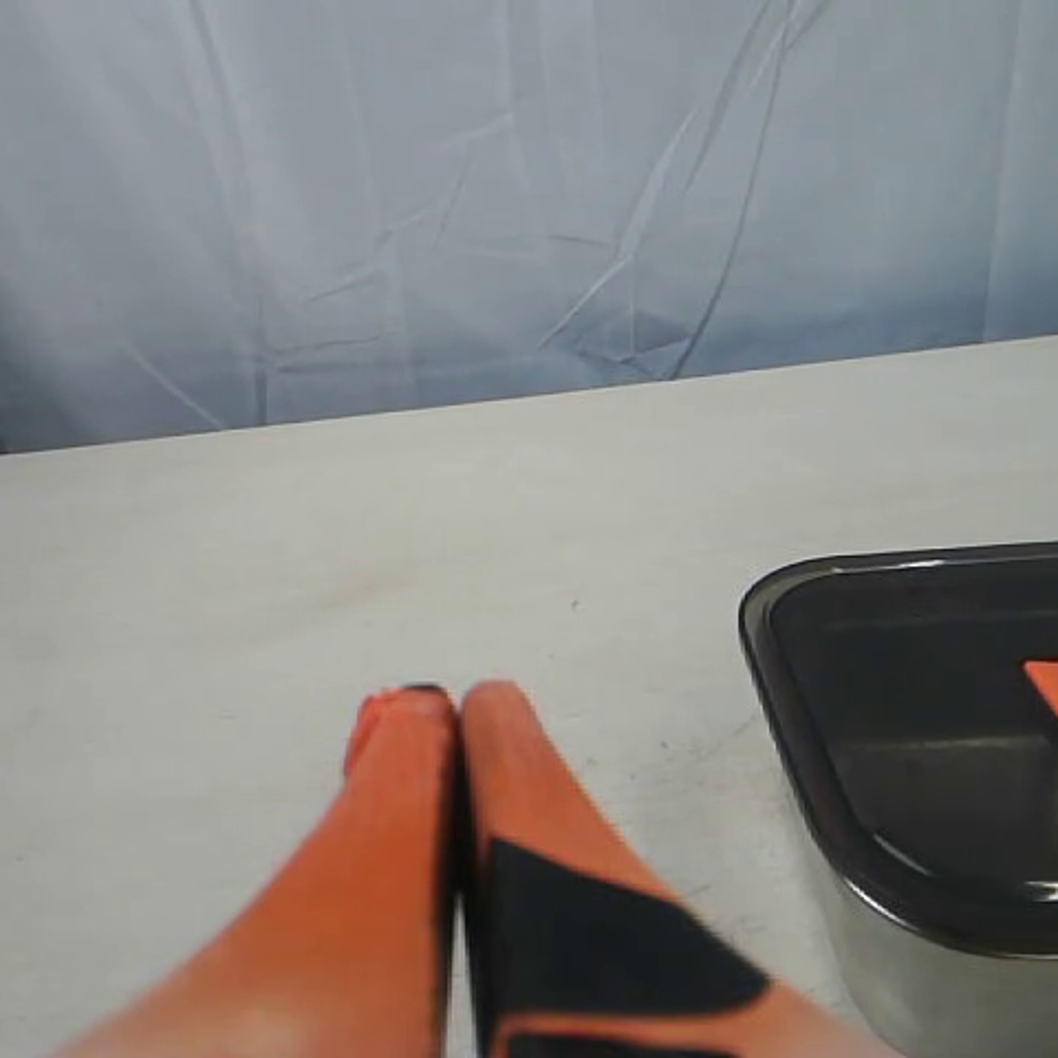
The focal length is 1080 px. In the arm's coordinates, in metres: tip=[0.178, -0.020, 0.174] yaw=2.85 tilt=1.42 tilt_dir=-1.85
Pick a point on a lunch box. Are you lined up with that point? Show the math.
Lunch box: at (944, 990)
Spot straight below the gripper: below the image
Offset right in the image ≈ 0.109 m
Offset up in the image ≈ 0.081 m
Image right, in the arm's axes = (cos(yaw), sin(yaw)) = (cos(2.85), sin(2.85)) = (-0.958, 0.287)
Image up, in the arm's axes = (-sin(yaw), cos(yaw)) = (-0.287, -0.958)
Move = offset right × image right + offset up × image up = 0.109 × (-0.958, 0.287) + 0.081 × (-0.287, -0.958) = (-0.128, -0.046) m
Goal = tip + move = (0.178, -0.020) + (-0.128, -0.046) = (0.050, -0.066) m
Distance to move = √((-0.128)² + (-0.046)²) = 0.136 m
Lined up (within 0.02 m)? 0.136 ≥ 0.02, so no
